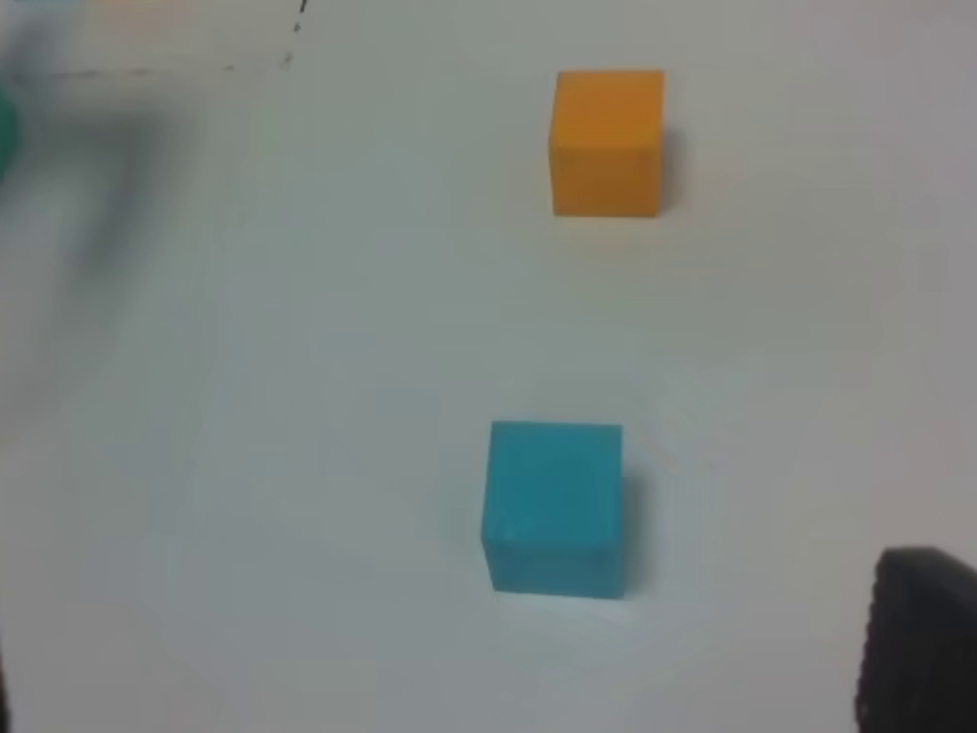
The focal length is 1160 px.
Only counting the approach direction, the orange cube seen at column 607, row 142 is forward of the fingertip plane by 32.7 cm.
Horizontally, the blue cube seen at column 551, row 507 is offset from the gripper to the right.
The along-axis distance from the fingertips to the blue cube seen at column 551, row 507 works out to 20.7 cm.
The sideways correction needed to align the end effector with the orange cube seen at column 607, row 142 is 8.4 cm to the right.
